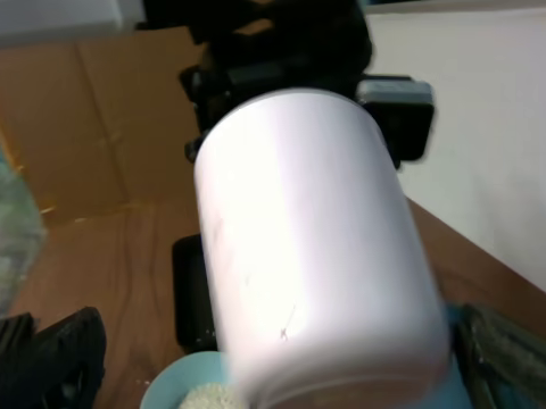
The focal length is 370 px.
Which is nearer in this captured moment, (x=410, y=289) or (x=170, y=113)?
(x=410, y=289)

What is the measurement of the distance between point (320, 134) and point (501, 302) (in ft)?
1.72

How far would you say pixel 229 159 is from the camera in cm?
12.0

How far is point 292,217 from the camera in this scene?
0.10 metres

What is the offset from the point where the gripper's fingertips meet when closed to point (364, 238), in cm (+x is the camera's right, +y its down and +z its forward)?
(2.4, -2.6, 0.1)

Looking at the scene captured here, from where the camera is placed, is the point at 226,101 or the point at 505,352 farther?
the point at 226,101

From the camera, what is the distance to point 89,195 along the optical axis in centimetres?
89.8

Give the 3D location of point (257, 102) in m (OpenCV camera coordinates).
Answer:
(-0.005, -0.034, 0.125)

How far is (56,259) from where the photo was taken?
0.77 m

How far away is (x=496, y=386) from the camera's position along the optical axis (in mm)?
82

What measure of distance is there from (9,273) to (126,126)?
1.579 feet

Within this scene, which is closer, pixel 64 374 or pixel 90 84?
pixel 64 374

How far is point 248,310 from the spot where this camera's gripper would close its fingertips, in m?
0.009

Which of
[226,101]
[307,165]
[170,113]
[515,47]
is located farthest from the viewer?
[170,113]

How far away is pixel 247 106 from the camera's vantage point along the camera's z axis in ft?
0.42

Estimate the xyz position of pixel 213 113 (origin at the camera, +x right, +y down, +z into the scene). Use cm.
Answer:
(-3.1, -4.8, 19.1)

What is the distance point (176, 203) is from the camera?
925 millimetres

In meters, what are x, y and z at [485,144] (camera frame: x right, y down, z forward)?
(0.322, -0.091, 0.557)

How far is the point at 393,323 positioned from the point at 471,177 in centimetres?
59.7

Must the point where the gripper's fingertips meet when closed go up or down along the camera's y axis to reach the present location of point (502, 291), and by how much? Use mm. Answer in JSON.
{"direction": "down", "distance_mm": 91}

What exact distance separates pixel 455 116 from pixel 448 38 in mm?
122

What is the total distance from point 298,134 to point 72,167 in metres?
0.89

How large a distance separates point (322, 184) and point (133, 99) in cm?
82.8

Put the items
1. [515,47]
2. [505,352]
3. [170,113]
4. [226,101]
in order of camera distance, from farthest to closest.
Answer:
1. [170,113]
2. [515,47]
3. [226,101]
4. [505,352]

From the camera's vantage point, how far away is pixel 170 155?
0.91 meters

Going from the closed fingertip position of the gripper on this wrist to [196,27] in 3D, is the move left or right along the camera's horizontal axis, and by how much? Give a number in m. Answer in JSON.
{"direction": "left", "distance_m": 0.048}

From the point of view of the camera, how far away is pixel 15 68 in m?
0.74
